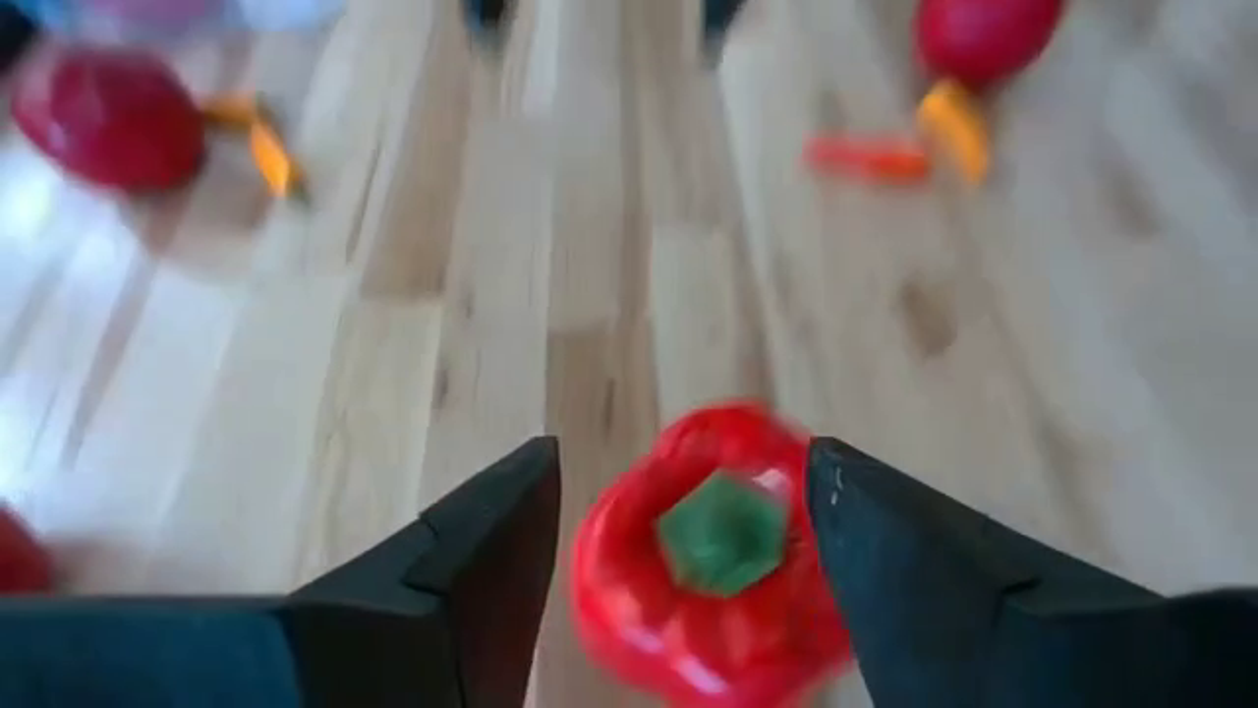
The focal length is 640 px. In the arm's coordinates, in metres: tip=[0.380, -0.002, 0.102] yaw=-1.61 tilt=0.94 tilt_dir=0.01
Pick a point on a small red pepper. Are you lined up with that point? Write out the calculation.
Small red pepper: pixel (722, 651)
Spot straight below the gripper: (690, 541)
Error right in the image ≈ 0.006 m
Error up in the image ≈ -0.022 m
Image right, in the arm's axes = (cos(yaw), sin(yaw)) = (cos(-1.61), sin(-1.61)) = (-0.039, -0.999)
Image up, in the arm's axes = (-sin(yaw), cos(yaw)) = (0.999, -0.039)
Move = error right · image right + error up · image up = 0.006 · (-0.039, -0.999) + (-0.022) · (0.999, -0.039) = (-0.022, -0.005) m
New position = tip + move = (0.380, -0.002) + (-0.022, -0.005) = (0.358, -0.007) m
Length of the move = √((-0.022)² + (-0.005)²) = 0.023 m
Lined up (within 0.02 m)? 0.023 ≥ 0.02, so no
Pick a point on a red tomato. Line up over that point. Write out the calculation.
Red tomato: pixel (985, 38)
Spot straight below the gripper: (690, 541)
Error right in the image ≈ 0.148 m
Error up in the image ≈ 0.238 m
Image right, in the arm's axes = (cos(yaw), sin(yaw)) = (cos(-1.61), sin(-1.61)) = (-0.039, -0.999)
Image up, in the arm's axes = (-sin(yaw), cos(yaw)) = (0.999, -0.039)
Move = error right · image right + error up · image up = 0.148 · (-0.039, -0.999) + 0.238 · (0.999, -0.039) = (0.232, -0.157) m
New position = tip + move = (0.380, -0.002) + (0.232, -0.157) = (0.612, -0.159) m
Length of the move = √(0.232² + (-0.157)²) = 0.280 m
Lined up before the move (within 0.02 m)? 0.280 ≥ 0.02, so no
